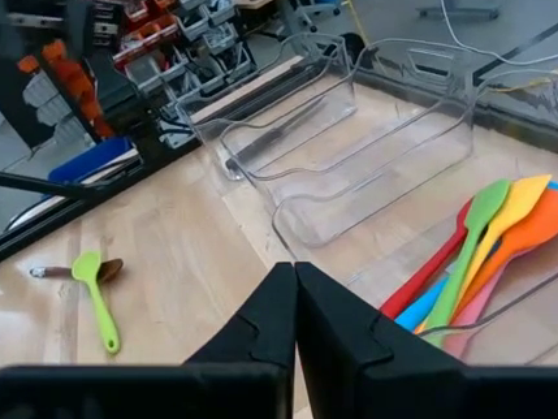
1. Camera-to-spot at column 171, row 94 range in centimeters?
227.3 cm
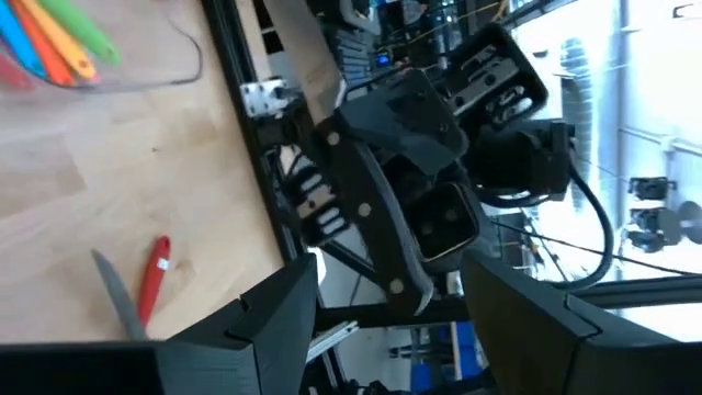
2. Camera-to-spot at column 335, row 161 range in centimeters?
16.6 cm
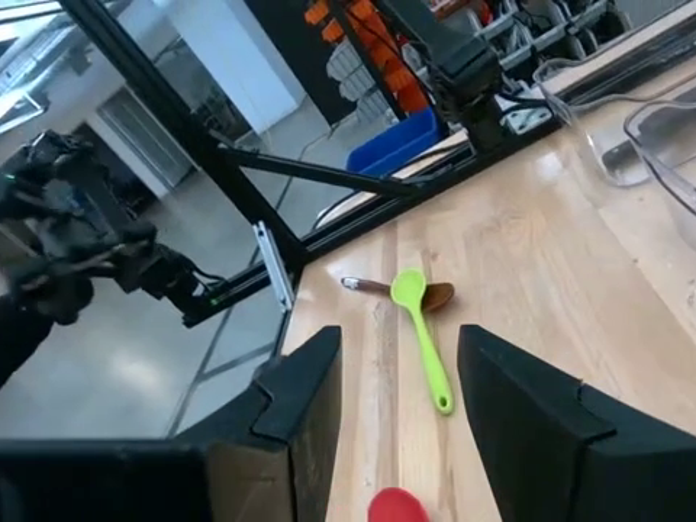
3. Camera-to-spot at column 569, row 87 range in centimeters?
65.9 cm
